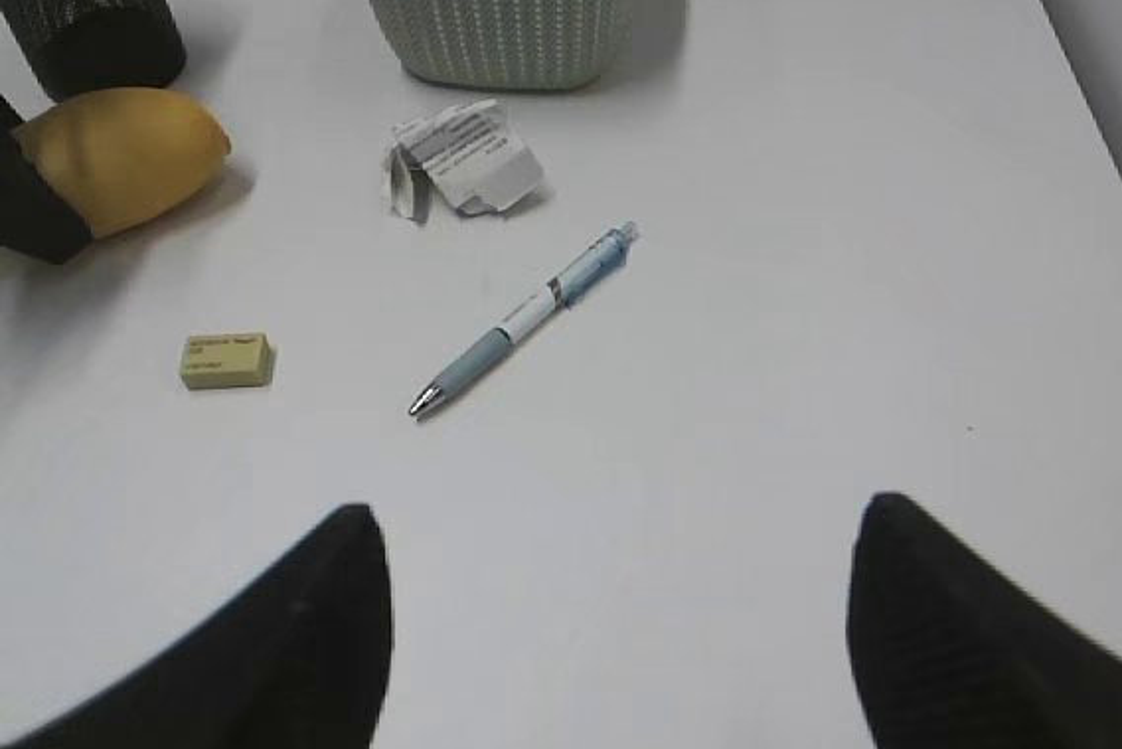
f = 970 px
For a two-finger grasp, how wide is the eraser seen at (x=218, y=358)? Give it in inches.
0.8 inches
